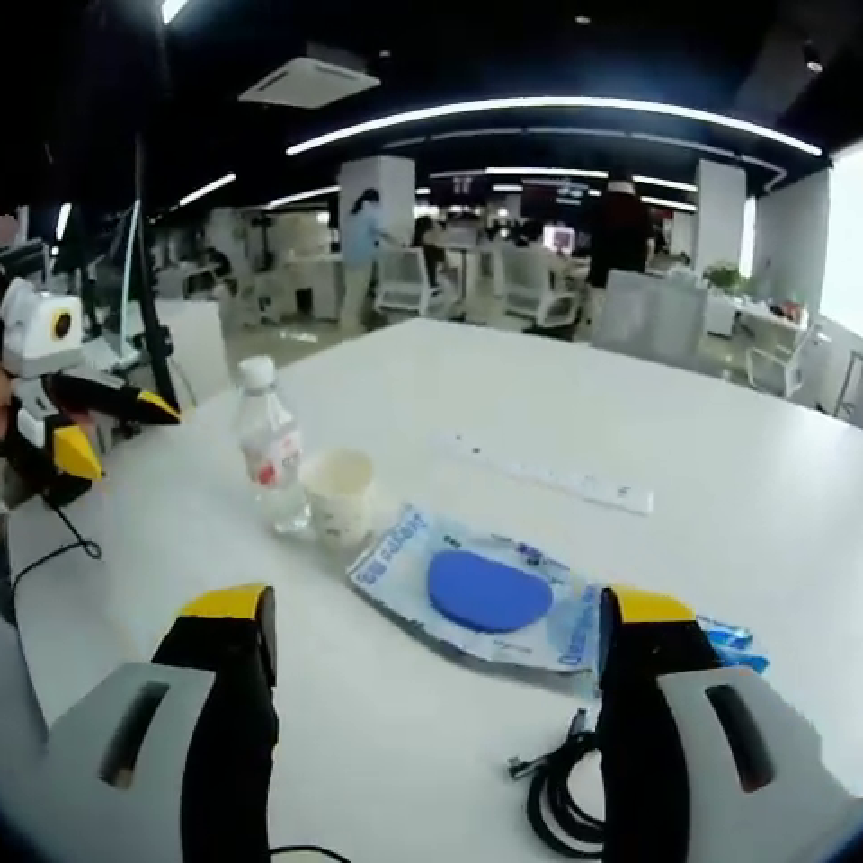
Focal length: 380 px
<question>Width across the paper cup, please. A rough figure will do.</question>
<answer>54 mm or so.</answer>
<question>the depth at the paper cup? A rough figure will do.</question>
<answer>About 351 mm from the camera.</answer>
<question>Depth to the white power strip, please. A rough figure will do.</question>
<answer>The white power strip sits about 418 mm away.</answer>
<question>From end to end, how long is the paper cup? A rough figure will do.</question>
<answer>Best guess, 91 mm.</answer>
